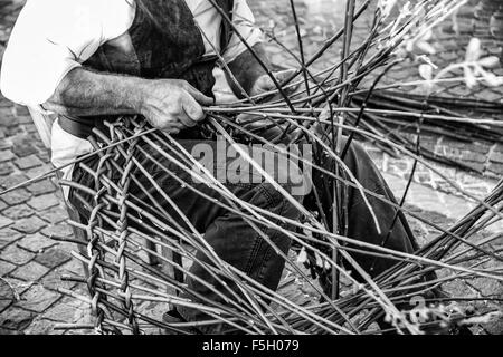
Query: depth from camera for the denim jeans
Measure in centimeters. Just the number.
Result: 169
